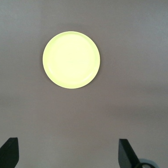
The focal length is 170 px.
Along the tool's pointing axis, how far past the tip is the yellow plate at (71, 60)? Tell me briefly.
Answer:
I'd say 40.9 centimetres.
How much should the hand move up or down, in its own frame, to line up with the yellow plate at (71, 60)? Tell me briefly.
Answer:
Looks like 8.3 centimetres up.
